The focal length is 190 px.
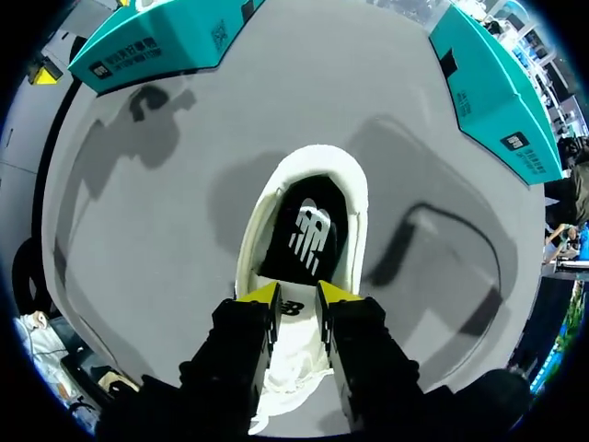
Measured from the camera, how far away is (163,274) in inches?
7.50

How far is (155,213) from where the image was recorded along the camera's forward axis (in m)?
0.20

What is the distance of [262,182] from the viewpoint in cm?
20.4

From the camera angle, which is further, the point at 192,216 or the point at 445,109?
the point at 445,109

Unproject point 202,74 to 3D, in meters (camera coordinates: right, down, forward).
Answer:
(-0.144, -0.206, 0.211)

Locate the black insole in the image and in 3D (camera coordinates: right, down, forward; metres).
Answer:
(307, 232), at (0.007, 0.016, 0.155)

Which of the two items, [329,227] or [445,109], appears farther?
[445,109]

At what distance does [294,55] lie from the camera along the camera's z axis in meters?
0.22

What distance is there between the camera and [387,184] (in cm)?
20.9

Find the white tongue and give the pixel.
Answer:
[294, 310]

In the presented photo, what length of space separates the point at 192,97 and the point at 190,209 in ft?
0.52

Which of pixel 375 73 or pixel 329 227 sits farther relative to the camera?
pixel 375 73

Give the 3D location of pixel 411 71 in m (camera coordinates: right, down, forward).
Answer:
(0.193, -0.240, 0.226)

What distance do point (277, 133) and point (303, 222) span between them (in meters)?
0.11

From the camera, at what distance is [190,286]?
192mm

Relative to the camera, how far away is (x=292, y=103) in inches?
8.34

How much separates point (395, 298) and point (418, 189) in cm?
13.8

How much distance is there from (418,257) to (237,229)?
21.5cm

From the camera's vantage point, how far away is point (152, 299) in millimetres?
187
